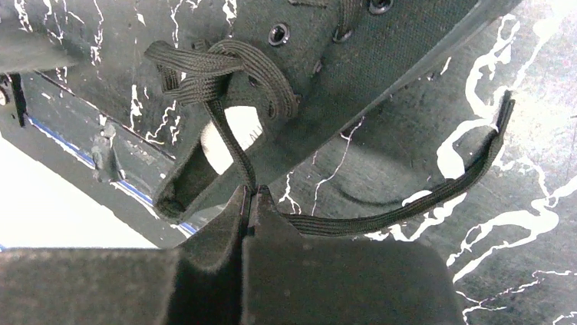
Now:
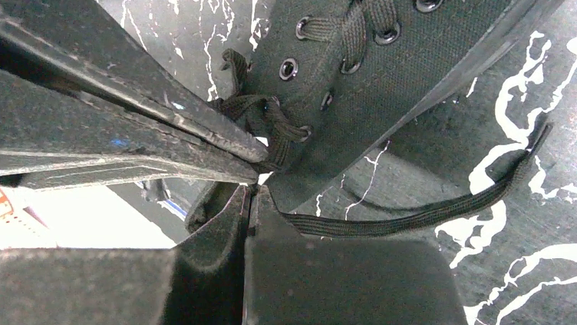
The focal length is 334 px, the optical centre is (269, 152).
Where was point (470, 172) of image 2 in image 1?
[438, 147]
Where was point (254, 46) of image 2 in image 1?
[228, 15]
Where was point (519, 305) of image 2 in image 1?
[472, 268]
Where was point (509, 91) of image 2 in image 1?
[480, 69]
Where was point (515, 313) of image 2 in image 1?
[467, 276]
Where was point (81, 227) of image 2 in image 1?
[16, 213]
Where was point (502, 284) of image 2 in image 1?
[459, 250]
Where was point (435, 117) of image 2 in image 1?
[410, 94]
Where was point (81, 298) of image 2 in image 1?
on the gripper
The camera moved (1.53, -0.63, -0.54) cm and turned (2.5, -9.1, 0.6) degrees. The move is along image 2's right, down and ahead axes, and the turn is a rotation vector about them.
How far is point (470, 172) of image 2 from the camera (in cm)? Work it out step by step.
Match in image 1: (438, 147)
Lens distortion: small
With the camera's turn undone = (438, 147) rotated by (-2.5, 9.1, -0.6) degrees = (511, 160)
Disparity in x = 511 - 470 = 41 px
Pixels from centre = 511 - 269 = 242 px
Depth = (focal length * move right - pixels from centre * move ahead) / disparity = (334 * 1.53 - 242 * (-0.54)) / 41 = (511.02 - (-130.68)) / 41 = 641.7 / 41 = 15.7 cm
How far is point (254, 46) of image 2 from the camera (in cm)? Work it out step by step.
Match in image 1: (228, 15)
Lens distortion: small
With the camera's turn undone = (228, 15) rotated by (-2.5, 9.1, -0.6) degrees = (280, 33)
Disparity in x = 280 - 254 = 26 px
Pixels from centre = 280 - 269 = 11 px
Depth = (focal length * move right - pixels from centre * move ahead) / disparity = (334 * 1.53 - 11 * (-0.54)) / 26 = (511.02 - (-5.94)) / 26 = 516.96 / 26 = 19.9 cm
